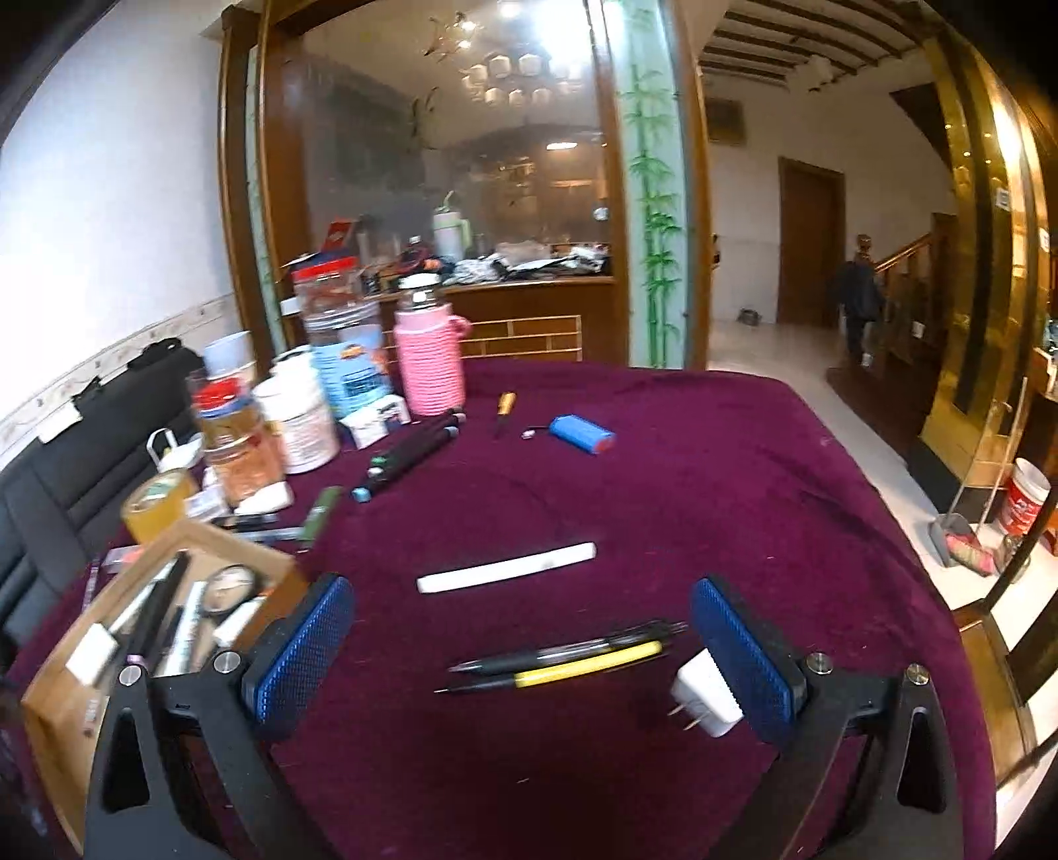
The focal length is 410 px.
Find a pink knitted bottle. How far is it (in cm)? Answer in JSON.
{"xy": [428, 333], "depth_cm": 47.2}
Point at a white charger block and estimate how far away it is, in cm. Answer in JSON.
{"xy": [703, 694], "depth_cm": 16.3}
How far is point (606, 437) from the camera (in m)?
0.425
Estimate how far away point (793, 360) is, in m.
2.863
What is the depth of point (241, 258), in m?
1.239
